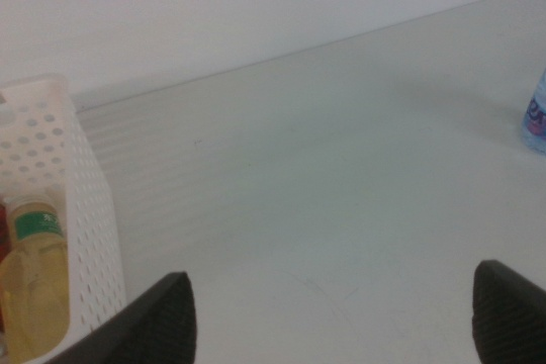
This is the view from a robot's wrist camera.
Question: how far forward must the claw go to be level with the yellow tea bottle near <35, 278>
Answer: Roughly 0.206m ahead of the tips.

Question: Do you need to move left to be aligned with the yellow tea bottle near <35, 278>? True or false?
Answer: true

